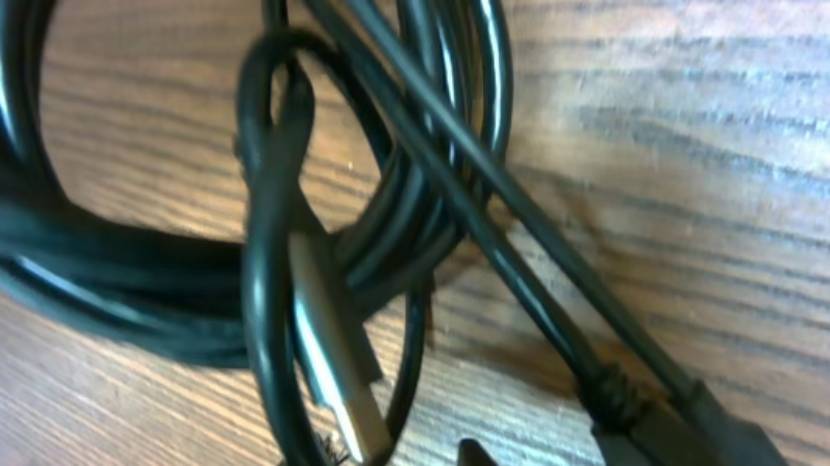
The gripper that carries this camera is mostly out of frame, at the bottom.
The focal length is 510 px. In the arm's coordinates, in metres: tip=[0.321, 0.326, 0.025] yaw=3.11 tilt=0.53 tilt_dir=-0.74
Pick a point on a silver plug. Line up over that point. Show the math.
Silver plug: pixel (344, 381)
Where the gripper would land: (455, 407)
Gap right in the image ≈ 0.005 m (as if seen from straight overhead; perspective puts the point's pixel left of the landing spot)
Gap up in the image ≈ 0.024 m
Image right, in the arm's axes = (cos(yaw), sin(yaw)) = (cos(3.11), sin(3.11)) = (-1.000, 0.032)
Image up, in the arm's axes = (-sin(yaw), cos(yaw)) = (-0.032, -1.000)
Move = gap right × image right + gap up × image up = 0.005 × (-1.000, 0.032) + 0.024 × (-0.032, -1.000) = (-0.006, -0.024) m
Goal = tip + move = (0.321, 0.326) + (-0.006, -0.024) = (0.315, 0.302) m
Length of the move = √((-0.006)² + (-0.024)²) = 0.025 m
Already lined up (within 0.02 m)? 0.025 ≥ 0.02, so no
